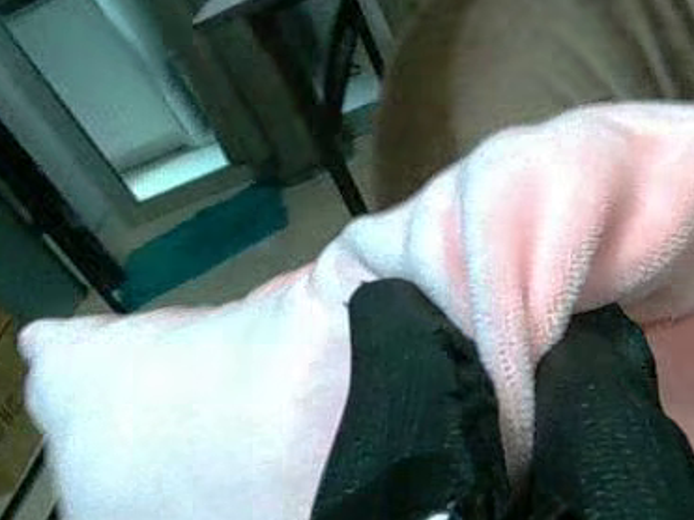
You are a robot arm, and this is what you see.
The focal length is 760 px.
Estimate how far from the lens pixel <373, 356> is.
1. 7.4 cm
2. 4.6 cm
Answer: 1
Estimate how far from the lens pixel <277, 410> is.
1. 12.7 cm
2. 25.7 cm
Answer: 1
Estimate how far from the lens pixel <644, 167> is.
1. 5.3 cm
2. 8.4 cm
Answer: 2
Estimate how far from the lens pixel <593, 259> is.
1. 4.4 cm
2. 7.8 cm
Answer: 2
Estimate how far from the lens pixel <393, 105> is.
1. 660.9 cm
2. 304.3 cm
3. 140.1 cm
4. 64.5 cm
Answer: 4
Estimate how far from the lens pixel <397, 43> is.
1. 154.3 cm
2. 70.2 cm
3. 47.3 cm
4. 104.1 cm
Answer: 2
